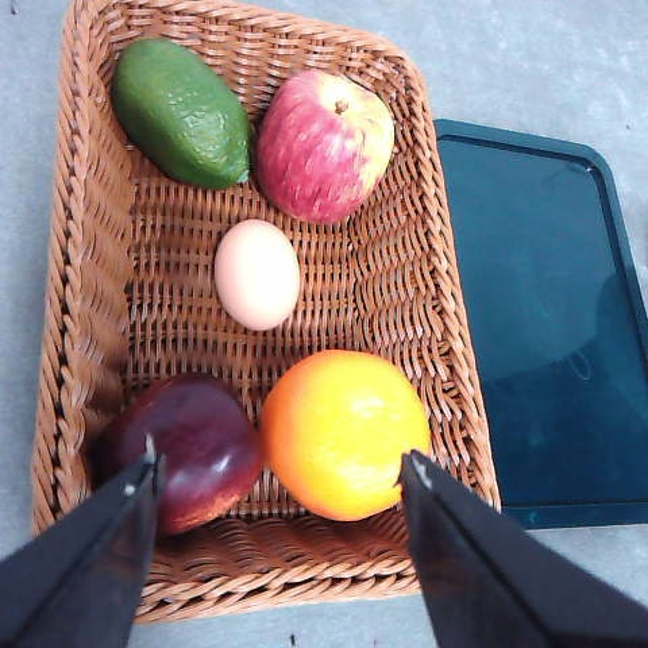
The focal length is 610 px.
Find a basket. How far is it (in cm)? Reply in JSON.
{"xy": [137, 316], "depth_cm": 31.1}
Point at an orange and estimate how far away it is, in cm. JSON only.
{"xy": [343, 415], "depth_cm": 26.2}
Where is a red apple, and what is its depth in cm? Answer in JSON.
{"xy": [326, 135], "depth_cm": 30.0}
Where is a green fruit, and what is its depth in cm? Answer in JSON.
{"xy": [178, 111], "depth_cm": 30.0}
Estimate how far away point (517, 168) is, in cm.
44.5
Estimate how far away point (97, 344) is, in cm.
26.7
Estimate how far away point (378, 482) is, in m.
0.261
